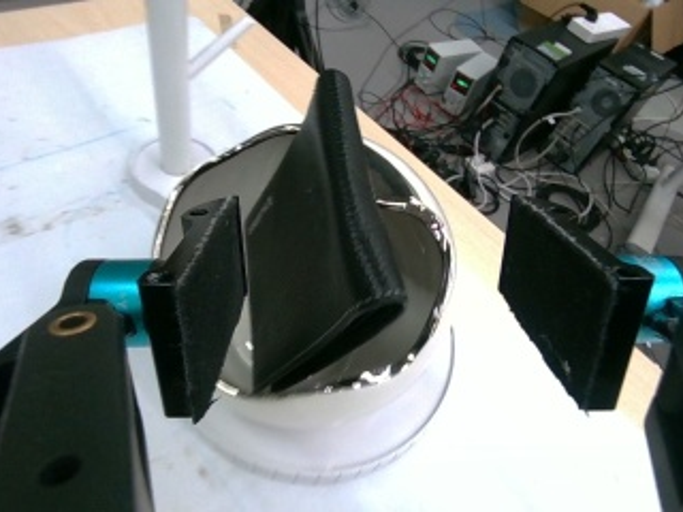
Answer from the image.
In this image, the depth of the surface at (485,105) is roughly 1428 mm.
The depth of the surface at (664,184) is 1475 mm.
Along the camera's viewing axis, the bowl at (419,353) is 171 mm out.
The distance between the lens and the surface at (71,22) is 429 mm.
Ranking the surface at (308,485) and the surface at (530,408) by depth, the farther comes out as the surface at (530,408).
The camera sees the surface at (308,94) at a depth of 430 mm.
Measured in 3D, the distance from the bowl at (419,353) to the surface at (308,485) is 100 mm.
